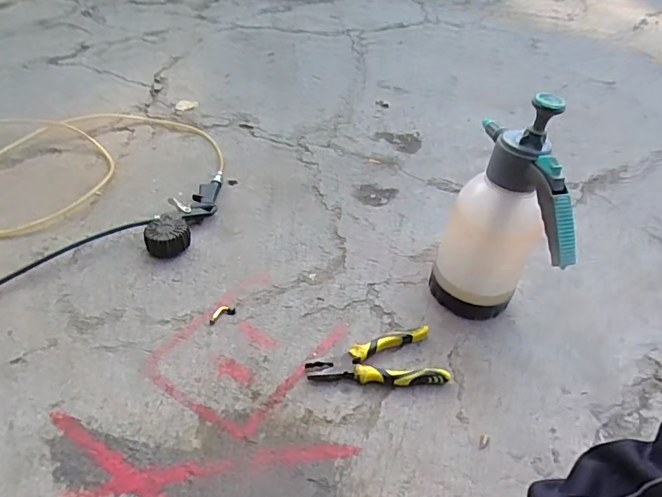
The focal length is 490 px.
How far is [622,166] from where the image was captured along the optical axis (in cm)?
117.9

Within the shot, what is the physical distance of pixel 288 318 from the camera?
0.738 m

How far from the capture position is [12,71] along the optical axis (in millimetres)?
1315

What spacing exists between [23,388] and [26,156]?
595 mm

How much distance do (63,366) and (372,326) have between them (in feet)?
1.396

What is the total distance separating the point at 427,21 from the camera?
1952 millimetres

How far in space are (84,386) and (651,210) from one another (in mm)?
1092

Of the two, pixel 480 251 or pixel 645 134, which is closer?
pixel 480 251

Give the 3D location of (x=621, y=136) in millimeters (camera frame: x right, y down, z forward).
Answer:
(754, -290, 1276)

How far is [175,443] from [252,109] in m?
0.867

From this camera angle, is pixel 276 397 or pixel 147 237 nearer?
pixel 276 397

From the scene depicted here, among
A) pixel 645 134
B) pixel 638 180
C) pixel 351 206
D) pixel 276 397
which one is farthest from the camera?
pixel 645 134

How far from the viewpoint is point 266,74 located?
55.04 inches

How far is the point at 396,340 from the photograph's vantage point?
703mm

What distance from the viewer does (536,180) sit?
2.078 ft

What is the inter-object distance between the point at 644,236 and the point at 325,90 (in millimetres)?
824

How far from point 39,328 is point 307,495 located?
0.437 meters

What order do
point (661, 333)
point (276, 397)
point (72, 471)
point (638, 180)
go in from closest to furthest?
point (72, 471)
point (276, 397)
point (661, 333)
point (638, 180)

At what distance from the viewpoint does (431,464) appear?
587 millimetres

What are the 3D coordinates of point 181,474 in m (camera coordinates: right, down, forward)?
(-0.167, 0.253, 0.551)

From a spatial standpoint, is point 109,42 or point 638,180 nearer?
point 638,180

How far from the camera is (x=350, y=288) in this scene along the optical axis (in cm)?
79.4

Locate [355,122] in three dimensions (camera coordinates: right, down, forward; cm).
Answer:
(6.3, -32.0, 124.4)
